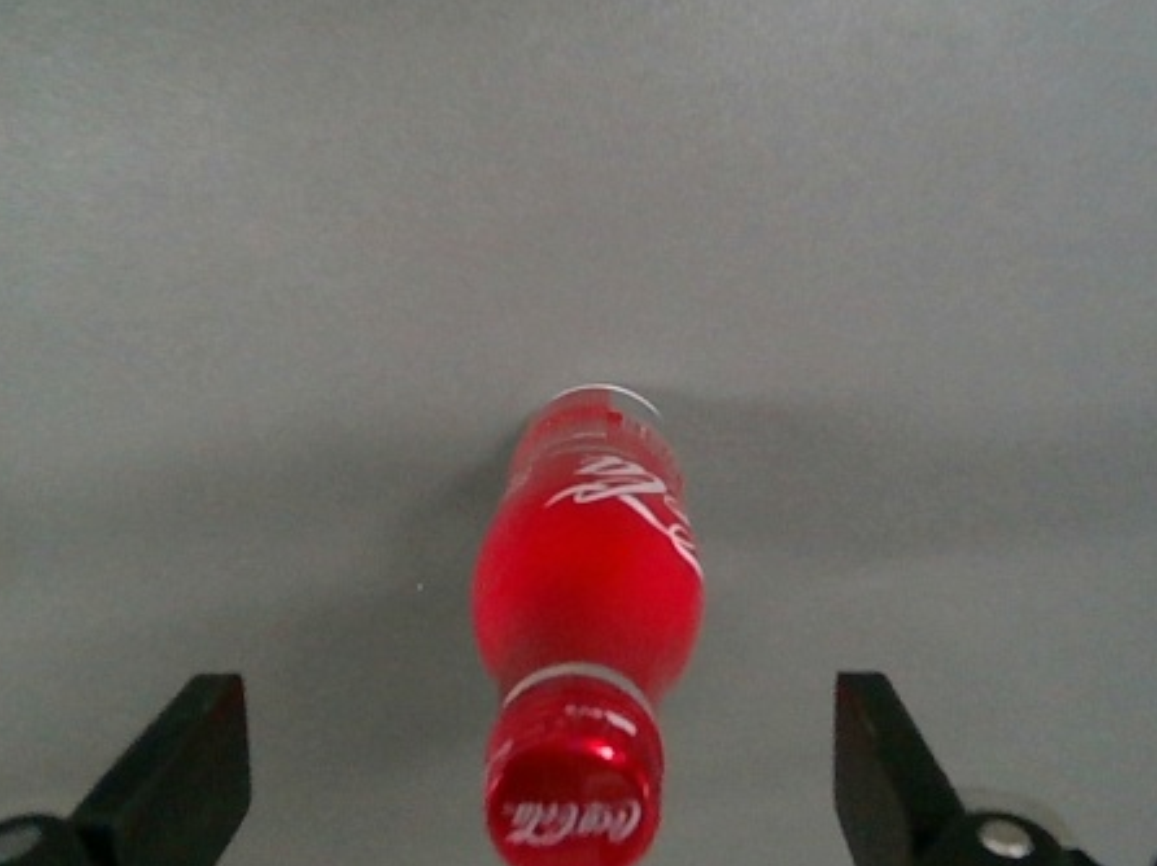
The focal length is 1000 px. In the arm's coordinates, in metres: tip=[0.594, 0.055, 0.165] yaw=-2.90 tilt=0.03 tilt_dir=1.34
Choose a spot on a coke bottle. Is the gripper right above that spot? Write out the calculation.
Coke bottle: pixel (587, 620)
Where the gripper would land: (531, 682)
Offset right in the picture ≈ 0.008 m
Offset up in the picture ≈ -0.003 m
Picture right, in the arm's axes = (cos(yaw), sin(yaw)) = (cos(-2.90), sin(-2.90)) = (-0.971, -0.239)
Picture up, in the arm's axes = (-sin(yaw), cos(yaw)) = (0.239, -0.971)
Move = offset right * picture right + offset up * picture up = 0.008 * (-0.971, -0.239) + (-0.003) * (0.239, -0.971) = (-0.008, 0.001) m
Target = tip + move = (0.594, 0.055) + (-0.008, 0.001) = (0.586, 0.056) m
Length of the move = sqrt((-0.008)^2 + 0.001^2) = 0.008 m
Lined up (within 0.02 m)? 0.008 < 0.02, so yes
